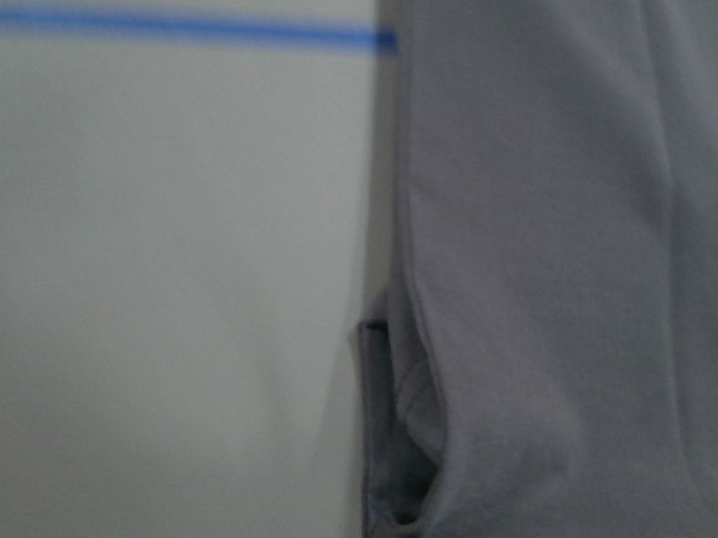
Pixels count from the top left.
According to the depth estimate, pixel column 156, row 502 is 18.3 centimeters from the camera.
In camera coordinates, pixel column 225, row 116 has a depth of 22.9 centimeters.
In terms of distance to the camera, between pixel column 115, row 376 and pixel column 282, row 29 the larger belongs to pixel column 282, row 29.
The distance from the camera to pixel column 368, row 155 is 22.8 centimeters.
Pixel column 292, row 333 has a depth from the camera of 20.3 centimeters.
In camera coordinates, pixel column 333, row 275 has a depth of 21.1 centimeters.
